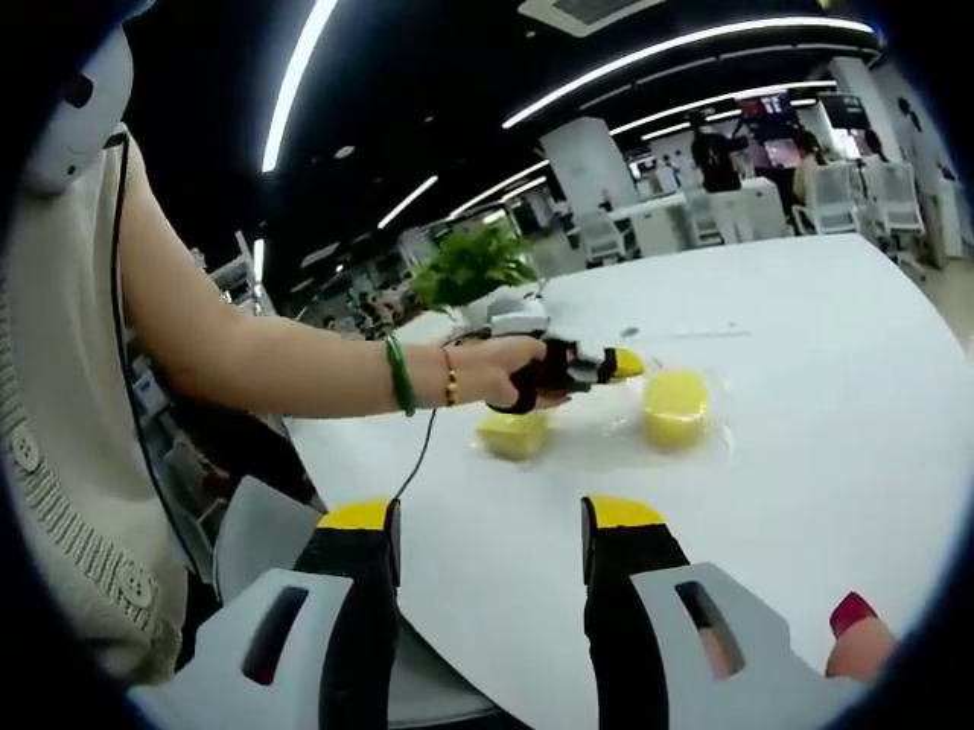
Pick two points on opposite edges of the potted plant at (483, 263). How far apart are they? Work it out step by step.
True size ≈ 32.2 cm
Endpoints: (431, 308), (514, 238)
Size in pixels = √((514 - 431)² + (308 - 238)²) = 109 px
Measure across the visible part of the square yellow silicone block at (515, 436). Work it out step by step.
True size ≈ 9.8 cm
Endpoints: (478, 436), (547, 436)
Size in pixels = 547 - 478 = 69 px
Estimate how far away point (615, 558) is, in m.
0.07
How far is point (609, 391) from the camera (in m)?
0.46
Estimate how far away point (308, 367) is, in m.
0.23
